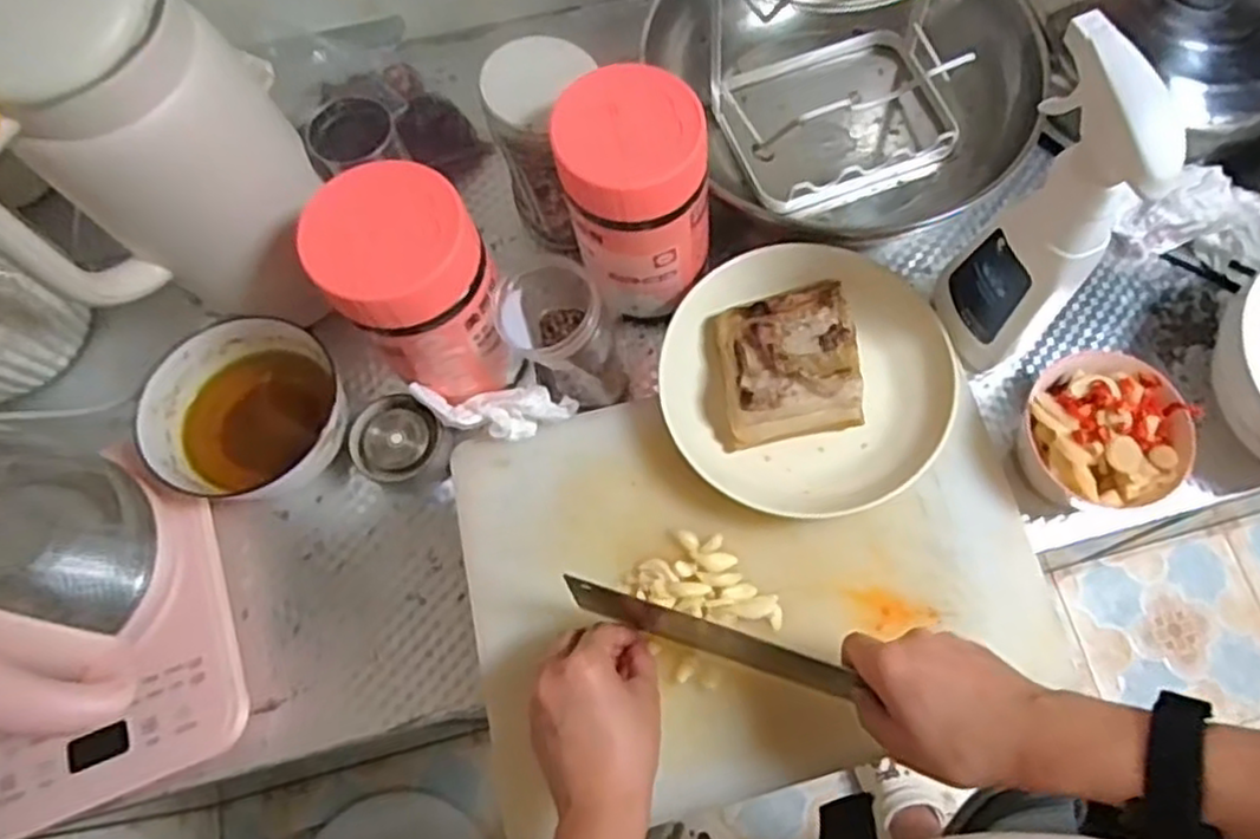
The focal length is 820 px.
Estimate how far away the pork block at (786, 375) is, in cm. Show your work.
Edges: (775, 294), (802, 435)
True size: about 10.0 cm
Size in pixels = sqrt((802 - 775)^2 + (435 - 294)^2) = 144 px
Distance = focal length * true size / size in pixels = 820 * 10.0 / 144 = 56.9 cm
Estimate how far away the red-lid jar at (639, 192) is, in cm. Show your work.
Edges: (626, 63), (631, 318)
True size: about 17.4 cm
Size in pixels = sqrt((631 - 626)^2 + (318 - 63)^2) = 255 px
Distance = focal length * true size / size in pixels = 820 * 17.4 / 255 = 56.0 cm
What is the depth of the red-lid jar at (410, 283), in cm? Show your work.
Edges: (350, 168), (467, 400)
True size: about 16.6 cm
Size in pixels = sqrt((467 - 350)^2 + (400 - 168)^2) = 260 px
Distance = focal length * true size / size in pixels = 820 * 16.6 / 260 = 52.4 cm
